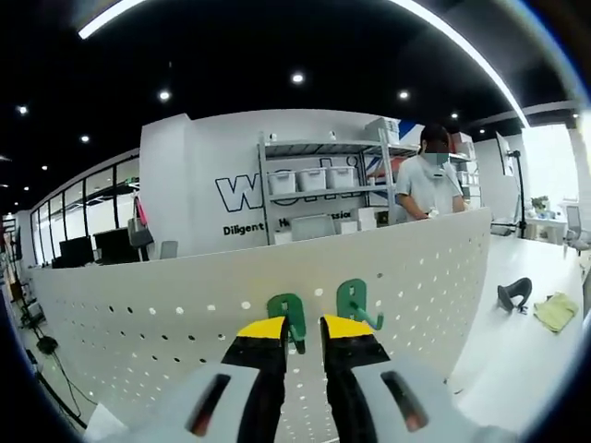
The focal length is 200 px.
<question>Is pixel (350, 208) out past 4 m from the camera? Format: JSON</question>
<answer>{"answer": false}</answer>
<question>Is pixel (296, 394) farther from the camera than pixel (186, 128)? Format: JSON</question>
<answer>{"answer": false}</answer>
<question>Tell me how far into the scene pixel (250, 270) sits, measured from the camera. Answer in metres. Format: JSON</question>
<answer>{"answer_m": 0.12}</answer>
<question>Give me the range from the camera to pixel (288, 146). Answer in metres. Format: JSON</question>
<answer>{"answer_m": 2.00}</answer>
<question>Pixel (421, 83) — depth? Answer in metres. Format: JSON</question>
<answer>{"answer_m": 2.00}</answer>
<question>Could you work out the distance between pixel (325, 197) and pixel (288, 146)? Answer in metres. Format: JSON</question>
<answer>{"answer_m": 0.94}</answer>
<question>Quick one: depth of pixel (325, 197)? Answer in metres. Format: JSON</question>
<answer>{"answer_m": 2.66}</answer>
